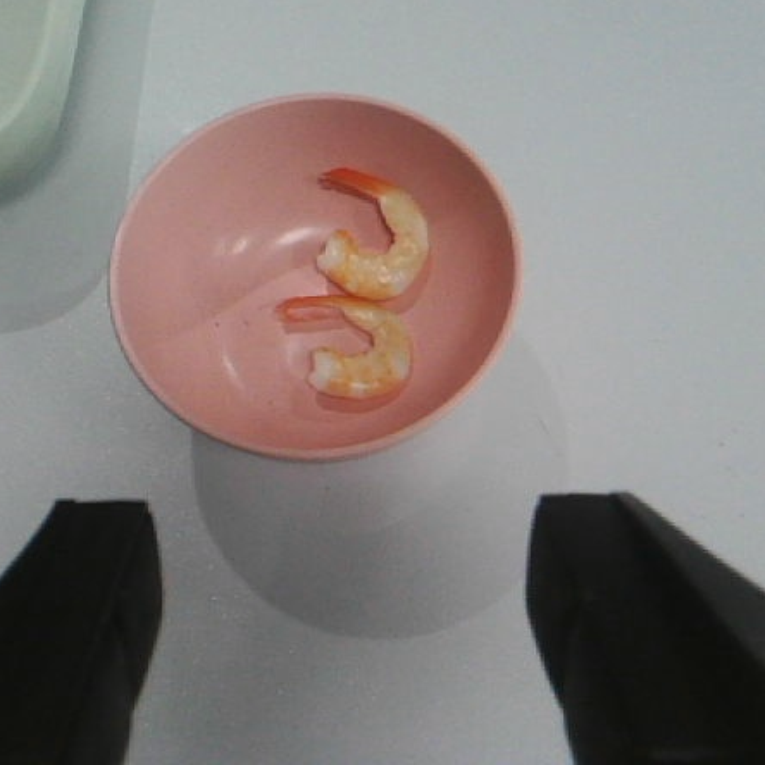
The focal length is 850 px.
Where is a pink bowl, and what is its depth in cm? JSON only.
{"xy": [221, 235], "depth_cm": 32.2}
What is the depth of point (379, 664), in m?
0.280
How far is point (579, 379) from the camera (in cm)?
31.7
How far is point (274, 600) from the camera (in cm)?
29.0
